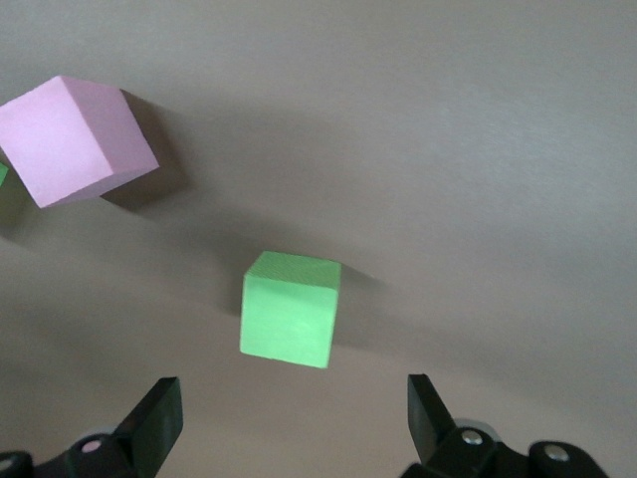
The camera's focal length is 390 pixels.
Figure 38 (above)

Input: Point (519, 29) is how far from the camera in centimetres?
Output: About 25.1 centimetres
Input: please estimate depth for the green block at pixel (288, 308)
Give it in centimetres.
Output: About 25.1 centimetres
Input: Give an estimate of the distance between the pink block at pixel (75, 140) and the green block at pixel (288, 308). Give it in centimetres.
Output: About 16.7 centimetres
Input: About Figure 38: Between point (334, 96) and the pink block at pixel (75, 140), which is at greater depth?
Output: Point (334, 96)
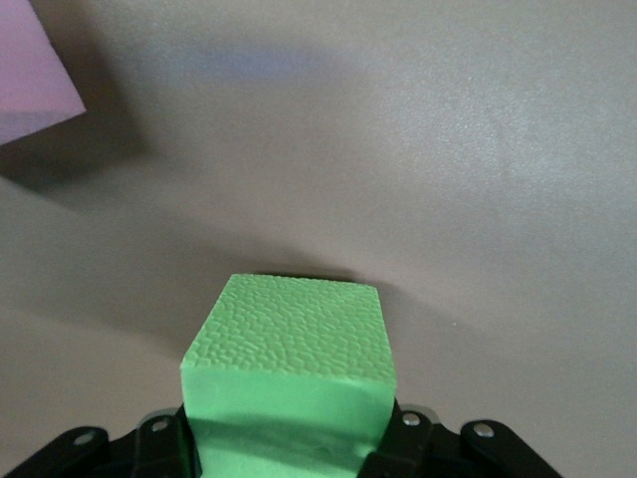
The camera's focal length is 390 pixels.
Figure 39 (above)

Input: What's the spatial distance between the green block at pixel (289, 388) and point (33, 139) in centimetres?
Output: About 15.0 centimetres
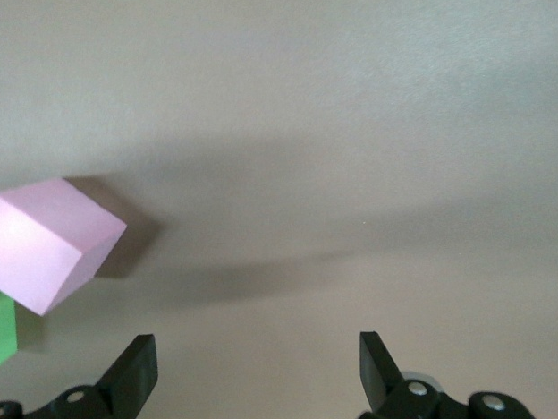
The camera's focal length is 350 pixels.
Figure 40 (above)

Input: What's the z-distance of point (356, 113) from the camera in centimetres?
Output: About 24.1 centimetres
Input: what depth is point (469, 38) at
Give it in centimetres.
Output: About 22.4 centimetres
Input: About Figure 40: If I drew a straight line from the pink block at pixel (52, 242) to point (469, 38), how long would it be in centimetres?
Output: About 30.0 centimetres
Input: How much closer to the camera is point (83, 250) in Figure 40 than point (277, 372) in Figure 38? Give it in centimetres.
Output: 11.1 centimetres
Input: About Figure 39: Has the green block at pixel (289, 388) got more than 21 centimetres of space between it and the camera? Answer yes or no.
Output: No
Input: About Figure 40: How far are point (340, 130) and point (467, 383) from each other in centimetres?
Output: About 24.4 centimetres
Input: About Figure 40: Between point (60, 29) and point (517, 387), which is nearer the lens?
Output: Point (60, 29)
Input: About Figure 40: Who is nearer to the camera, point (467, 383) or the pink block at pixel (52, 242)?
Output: The pink block at pixel (52, 242)
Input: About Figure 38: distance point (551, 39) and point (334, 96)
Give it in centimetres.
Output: About 14.7 centimetres
